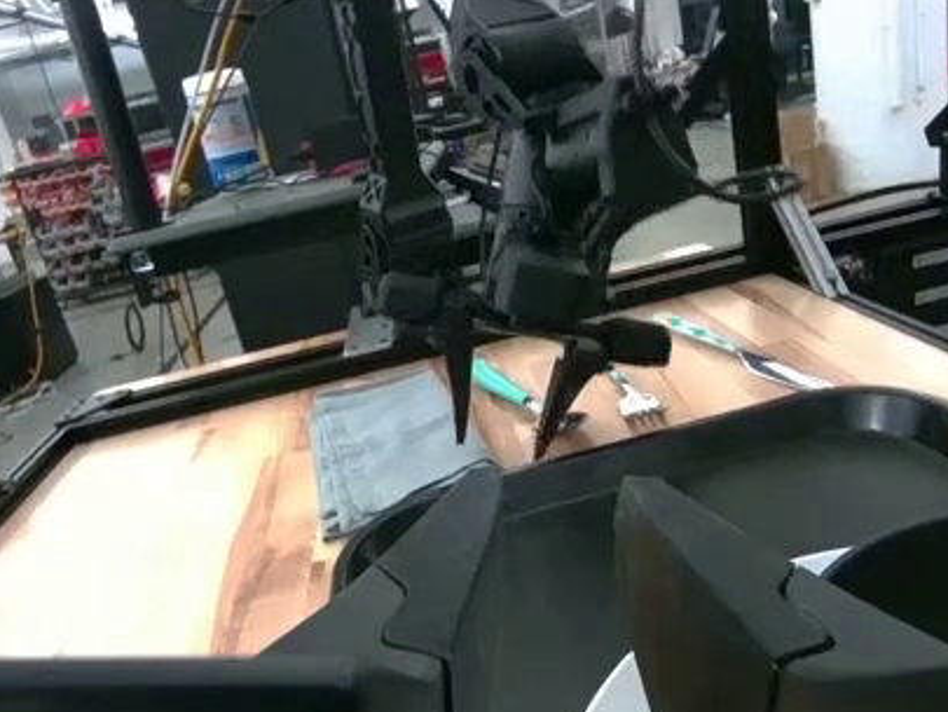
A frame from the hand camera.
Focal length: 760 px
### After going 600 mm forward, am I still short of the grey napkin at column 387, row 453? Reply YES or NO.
NO

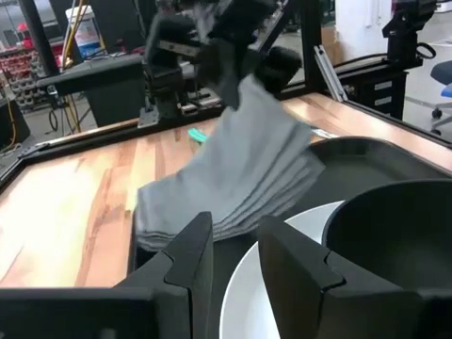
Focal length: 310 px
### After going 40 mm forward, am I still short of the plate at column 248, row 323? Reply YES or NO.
YES

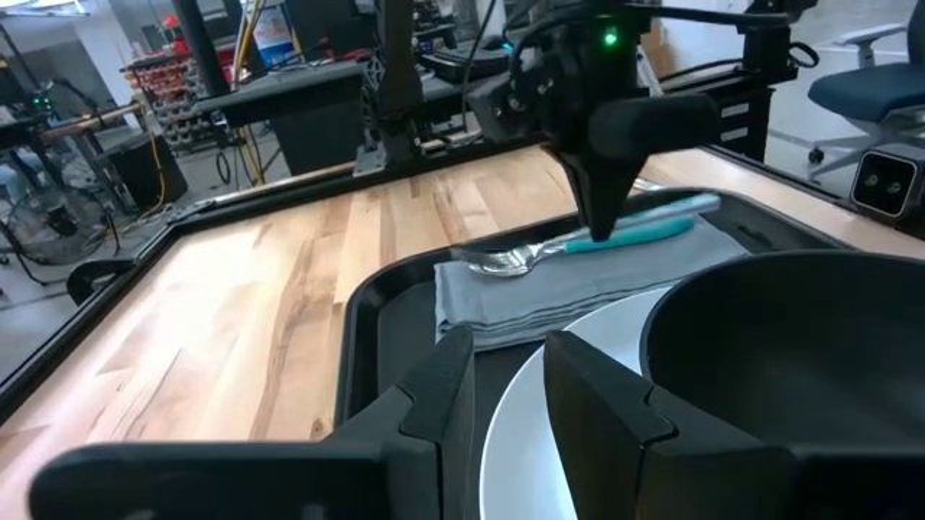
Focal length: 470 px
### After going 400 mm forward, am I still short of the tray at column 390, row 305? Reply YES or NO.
NO

